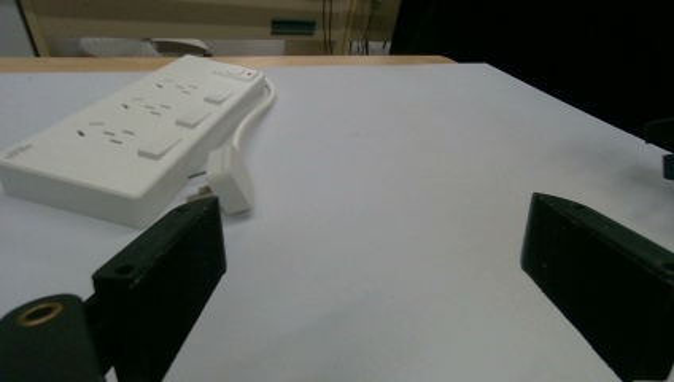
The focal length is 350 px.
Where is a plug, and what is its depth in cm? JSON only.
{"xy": [228, 177], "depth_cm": 20.4}
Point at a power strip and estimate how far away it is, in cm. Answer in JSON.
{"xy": [105, 166], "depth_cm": 20.2}
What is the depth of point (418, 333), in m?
0.18
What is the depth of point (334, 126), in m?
0.35
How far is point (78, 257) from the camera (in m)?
0.18
